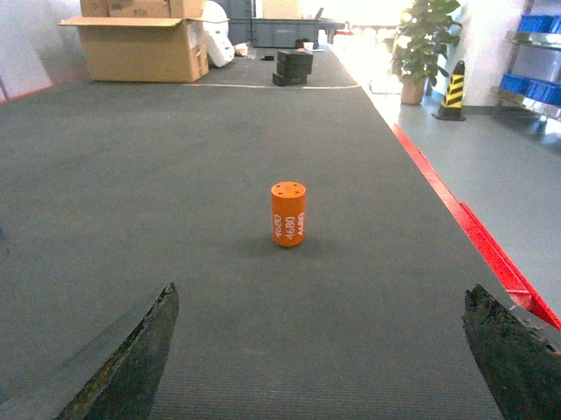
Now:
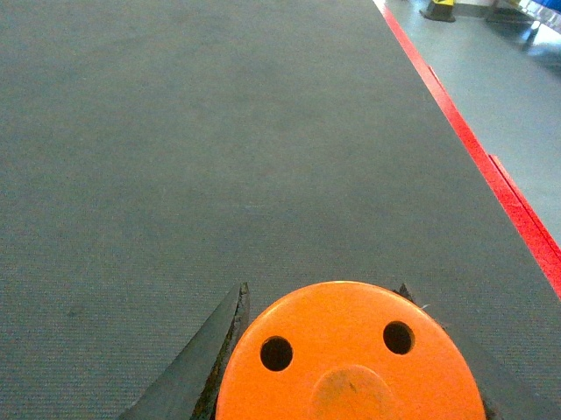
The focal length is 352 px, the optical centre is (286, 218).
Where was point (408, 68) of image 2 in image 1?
[402, 151]
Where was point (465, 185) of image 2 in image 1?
[438, 221]
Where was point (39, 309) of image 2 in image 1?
[156, 284]
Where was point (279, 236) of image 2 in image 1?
[302, 249]
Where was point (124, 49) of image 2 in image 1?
[195, 149]
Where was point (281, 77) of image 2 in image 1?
[305, 161]
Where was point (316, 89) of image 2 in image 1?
[330, 167]
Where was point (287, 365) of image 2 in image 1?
[291, 198]
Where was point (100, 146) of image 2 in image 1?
[184, 204]
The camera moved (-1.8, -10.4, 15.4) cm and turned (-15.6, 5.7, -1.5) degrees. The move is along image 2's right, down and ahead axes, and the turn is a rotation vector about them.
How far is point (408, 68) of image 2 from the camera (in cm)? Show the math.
In image 1: (402, 151)
Lens distortion: small
Without the rotation = (402, 151) rotated by (15.6, -5.7, 1.5) degrees = (376, 50)
Disparity in x = 376 − 408 = -32 px
Pixels from centre = 376 − 286 = 90 px
Depth = (focal length × move right − pixels from centre × move ahead) / disparity = (352 × (-1.8) − 90 × 15.4) / (-32) = (-633.6 − 1386) / (-32) = -2019.6 / (-32) = 63.1 cm
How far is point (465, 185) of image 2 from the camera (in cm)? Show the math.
In image 1: (438, 221)
Lens distortion: small
Without the rotation = (438, 221) rotated by (15.6, -5.7, 1.5) degrees = (403, 128)
Disparity in x = 403 − 465 = -62 px
Pixels from centre = 403 − 286 = 117 px
Depth = (focal length × move right − pixels from centre × move ahead) / disparity = (352 × (-1.8) − 117 × 15.4) / (-62) = (-633.6 − 1801.8) / (-62) = -2435.4 / (-62) = 39.3 cm
